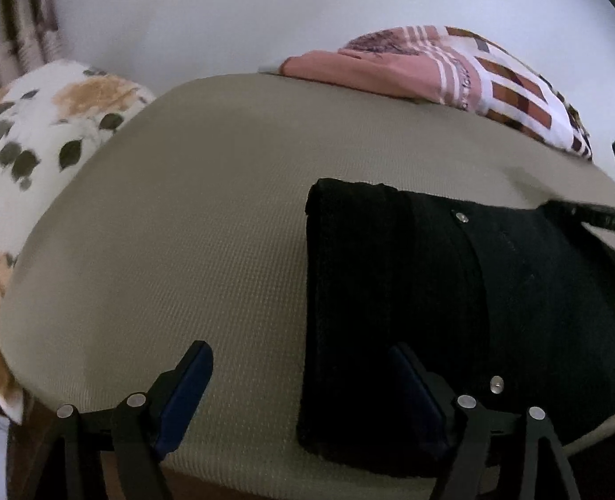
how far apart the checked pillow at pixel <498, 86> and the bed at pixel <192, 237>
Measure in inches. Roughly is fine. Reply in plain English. The segment joining the checked pillow at pixel <498, 86> and the bed at pixel <192, 237> has a length of 20 inches.
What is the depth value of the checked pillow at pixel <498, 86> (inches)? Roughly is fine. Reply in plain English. The range from the camera to the checked pillow at pixel <498, 86> is 13 inches.
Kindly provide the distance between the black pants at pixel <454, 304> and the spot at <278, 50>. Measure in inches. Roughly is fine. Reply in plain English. The 3D distance between the black pants at pixel <454, 304> and the spot at <278, 50> comes to 25 inches.
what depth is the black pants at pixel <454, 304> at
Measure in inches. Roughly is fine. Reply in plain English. The black pants at pixel <454, 304> sit 5 inches from the camera.
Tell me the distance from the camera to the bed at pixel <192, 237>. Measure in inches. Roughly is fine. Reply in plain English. Measured from the camera, the bed at pixel <192, 237> is 8 inches away.
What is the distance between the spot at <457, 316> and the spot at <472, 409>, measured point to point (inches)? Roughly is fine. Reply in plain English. Measured point to point, the spot at <457, 316> and the spot at <472, 409> are 3 inches apart.
